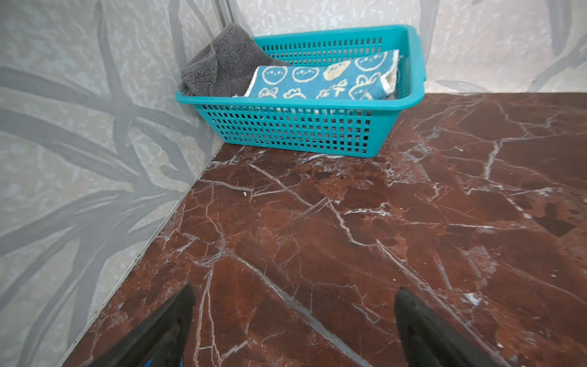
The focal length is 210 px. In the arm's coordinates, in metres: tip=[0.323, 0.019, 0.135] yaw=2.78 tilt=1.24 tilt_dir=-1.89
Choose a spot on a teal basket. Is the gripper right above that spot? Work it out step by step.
Teal basket: at (286, 127)
Going straight down, the gripper lands at: (308, 348)
Offset right in the image: about -0.012 m
Offset up in the image: about 0.240 m
Image right, in the arm's axes = (cos(yaw), sin(yaw)) = (cos(2.78), sin(2.78)) = (-0.935, 0.354)
Image up, in the arm's axes = (-sin(yaw), cos(yaw)) = (-0.354, -0.935)
Move = offset right * image right + offset up * image up = -0.012 * (-0.935, 0.354) + 0.240 * (-0.354, -0.935) = (-0.074, -0.229) m
New position = tip + move = (0.323, 0.019) + (-0.074, -0.229) = (0.249, -0.210) m
Length of the move = sqrt((-0.074)^2 + (-0.229)^2) = 0.241 m
Lined up (within 0.02 m)? 0.241 >= 0.02, so no
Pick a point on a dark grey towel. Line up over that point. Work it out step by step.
Dark grey towel: at (222, 69)
Going straight down, the gripper lands at: (308, 348)
Offset right in the image: about -0.123 m
Offset up in the image: about 0.370 m
Image right, in the arm's axes = (cos(yaw), sin(yaw)) = (cos(2.78), sin(2.78)) = (-0.935, 0.354)
Image up, in the arm's axes = (-sin(yaw), cos(yaw)) = (-0.354, -0.935)
Move = offset right * image right + offset up * image up = -0.123 * (-0.935, 0.354) + 0.370 * (-0.354, -0.935) = (-0.016, -0.389) m
New position = tip + move = (0.323, 0.019) + (-0.016, -0.389) = (0.307, -0.370) m
Length of the move = sqrt((-0.016)^2 + (-0.389)^2) = 0.389 m
Lined up already (within 0.02 m)? 0.389 >= 0.02, so no
